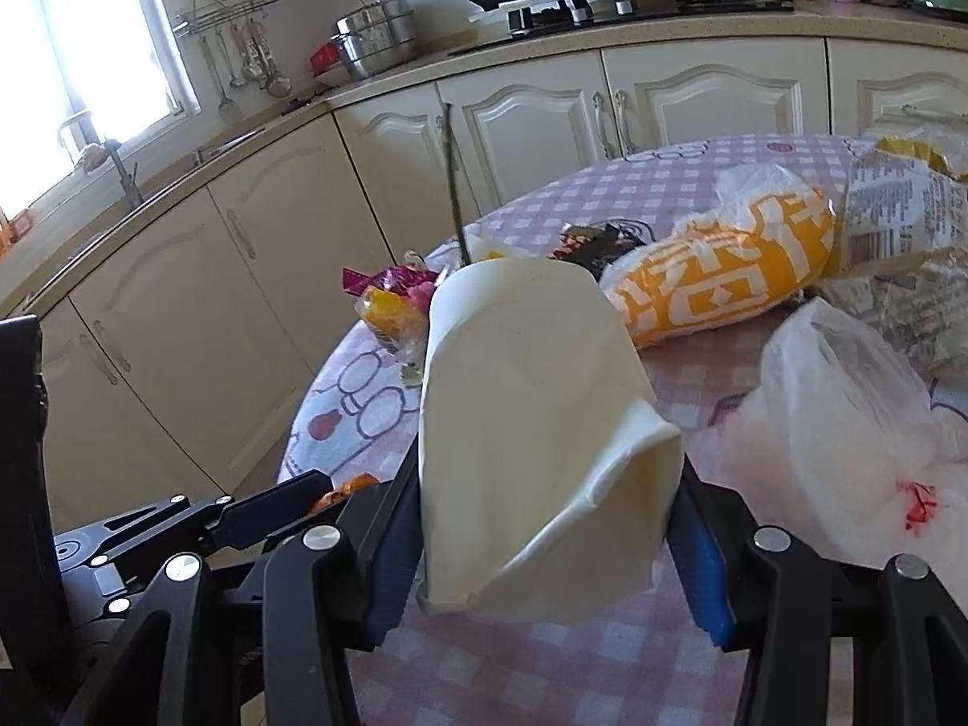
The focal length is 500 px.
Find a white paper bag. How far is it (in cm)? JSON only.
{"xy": [538, 408], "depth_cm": 10.8}
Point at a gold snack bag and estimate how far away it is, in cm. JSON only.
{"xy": [945, 231], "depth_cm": 17.0}
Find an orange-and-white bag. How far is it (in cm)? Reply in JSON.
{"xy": [721, 275], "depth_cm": 20.4}
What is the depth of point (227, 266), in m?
1.044
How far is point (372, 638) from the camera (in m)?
0.064
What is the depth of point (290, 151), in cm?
115.1
